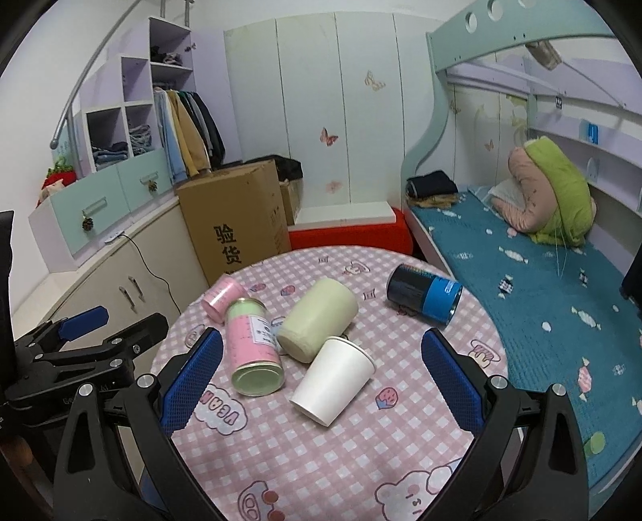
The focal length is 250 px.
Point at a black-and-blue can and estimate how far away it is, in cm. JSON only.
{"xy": [433, 295], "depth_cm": 32.2}
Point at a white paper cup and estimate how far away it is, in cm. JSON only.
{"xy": [342, 368], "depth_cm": 24.1}
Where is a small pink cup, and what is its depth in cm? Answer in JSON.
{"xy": [217, 299], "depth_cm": 38.5}
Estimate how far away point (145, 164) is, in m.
0.909
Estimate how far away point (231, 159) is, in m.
1.544
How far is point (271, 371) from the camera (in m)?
0.262
